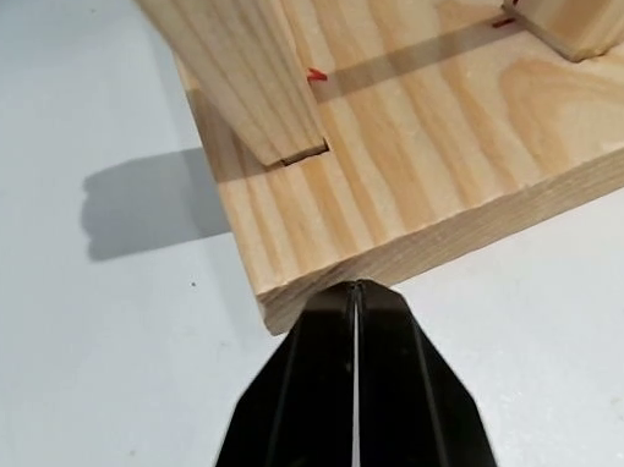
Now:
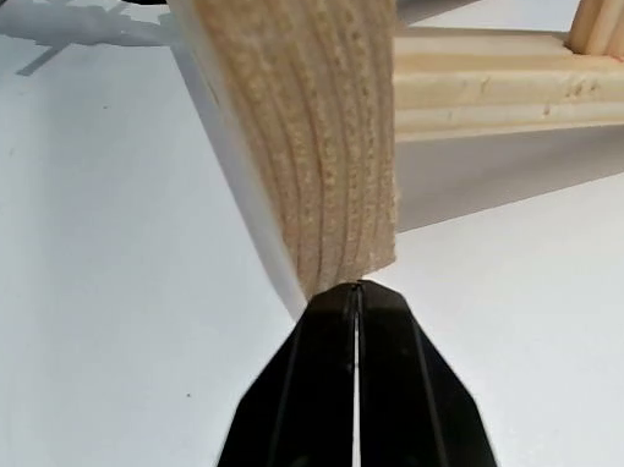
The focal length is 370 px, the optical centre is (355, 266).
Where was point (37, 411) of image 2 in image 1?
[14, 313]
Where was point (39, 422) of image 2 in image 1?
[17, 324]
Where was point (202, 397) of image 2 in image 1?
[196, 292]
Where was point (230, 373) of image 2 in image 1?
[227, 267]
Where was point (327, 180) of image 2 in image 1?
moved
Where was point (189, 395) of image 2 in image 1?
[181, 290]
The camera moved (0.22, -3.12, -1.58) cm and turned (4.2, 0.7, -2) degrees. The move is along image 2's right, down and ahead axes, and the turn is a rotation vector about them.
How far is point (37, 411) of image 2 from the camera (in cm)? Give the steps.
In image 1: (14, 313)
Lens distortion: small
Corrected for the turn = (14, 313) rotated by (-4.2, -0.7, 2) degrees = (0, 329)
Disparity in y = 329 - 411 = -82 px
Pixels from centre = 329 - 266 = 63 px
Depth = (focal length · move down - pixels from centre · move ahead) / disparity = (370 · (-3.12) - 63 · (-1.58)) / (-82) = (-1154.4 - (-99.54)) / (-82) = -1054.86 / (-82) = 12.9 cm
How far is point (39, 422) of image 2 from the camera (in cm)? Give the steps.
In image 1: (17, 324)
Lens distortion: small
Corrected for the turn = (17, 324) rotated by (-4.2, -0.7, 2) degrees = (2, 341)
Disparity in y = 341 - 422 = -81 px
Pixels from centre = 341 - 266 = 75 px
Depth = (focal length · move down - pixels from centre · move ahead) / disparity = (370 · (-3.12) - 75 · (-1.58)) / (-81) = (-1154.4 - (-118.5)) / (-81) = -1035.9 / (-81) = 12.8 cm
